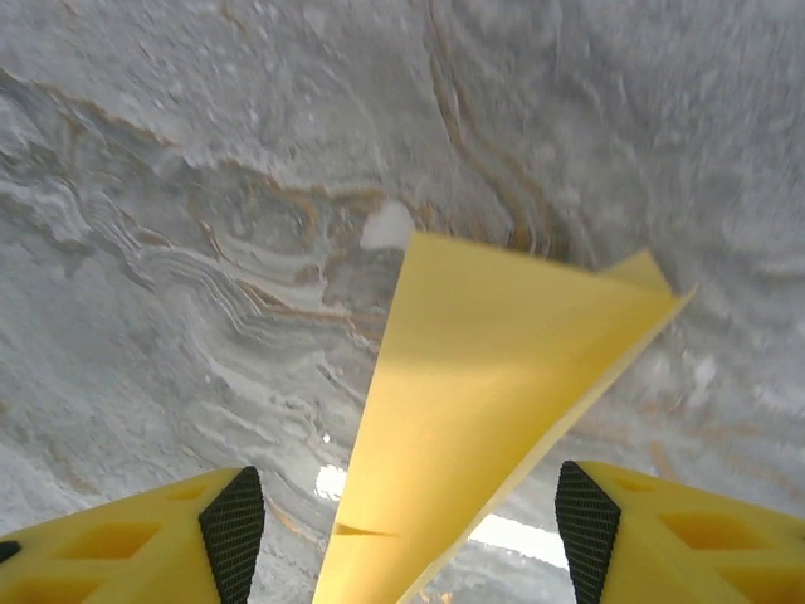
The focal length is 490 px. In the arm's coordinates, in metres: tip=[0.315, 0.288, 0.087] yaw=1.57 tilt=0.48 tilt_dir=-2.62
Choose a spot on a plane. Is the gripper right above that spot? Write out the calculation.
Plane: at (478, 378)
Going straight down, the gripper lands at: (459, 406)
Error right in the image: about 0.006 m
Error up in the image: about 0.009 m
Image right, in the arm's axes = (cos(yaw), sin(yaw)) = (cos(1.57), sin(1.57)) = (0.001, 1.000)
Image up, in the arm's axes = (-sin(yaw), cos(yaw)) = (-1.000, 0.001)
Move = error right * image right + error up * image up = 0.006 * (0.001, 1.000) + 0.009 * (-1.000, 0.001) = (-0.009, 0.006) m
Target = tip + move = (0.315, 0.288) + (-0.009, 0.006) = (0.306, 0.294) m
Length of the move = sqrt((-0.009)^2 + 0.006^2) = 0.011 m
Lined up (within 0.02 m)? 0.011 < 0.02, so yes
